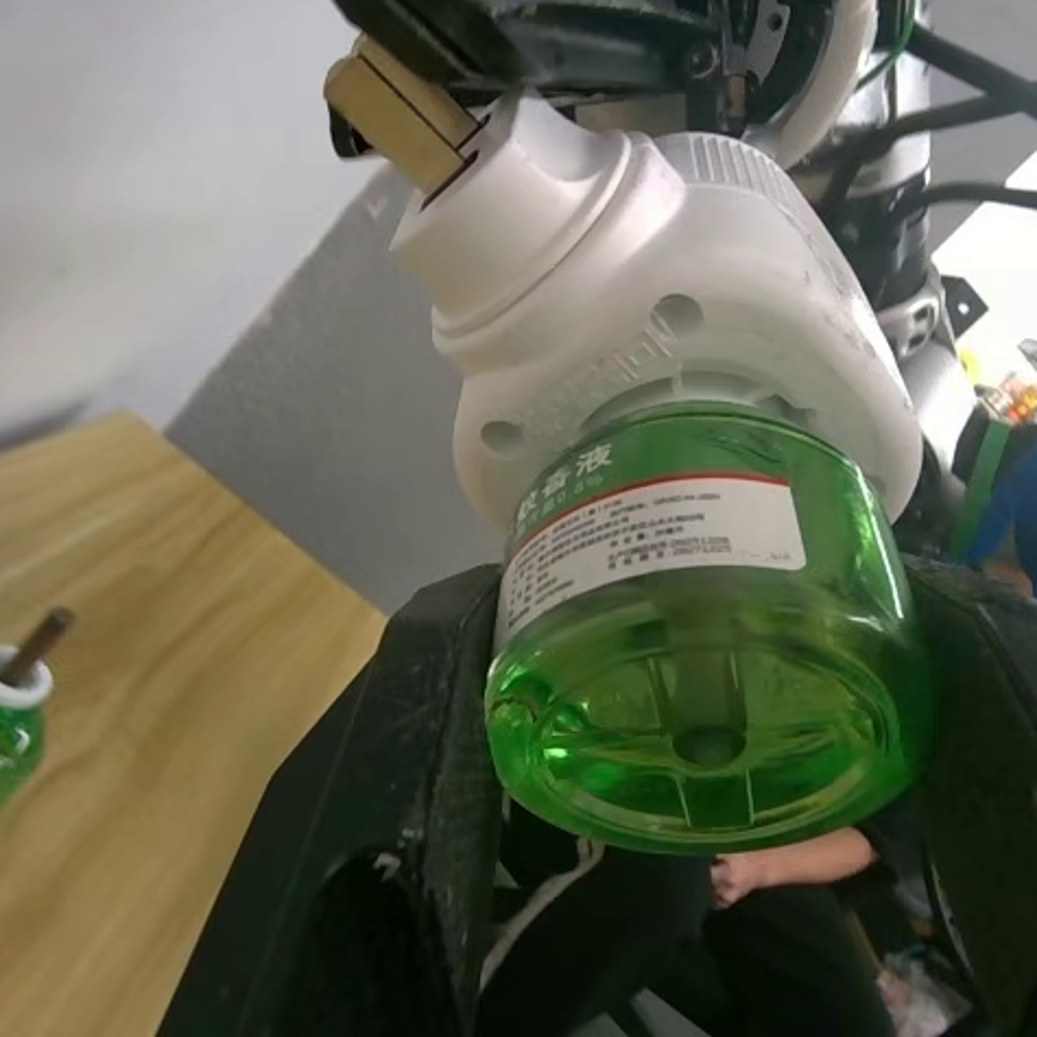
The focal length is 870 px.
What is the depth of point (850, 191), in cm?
24.7
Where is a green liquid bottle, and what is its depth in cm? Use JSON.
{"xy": [708, 682], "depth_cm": 7.2}
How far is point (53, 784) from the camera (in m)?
0.30
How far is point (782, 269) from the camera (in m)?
0.09
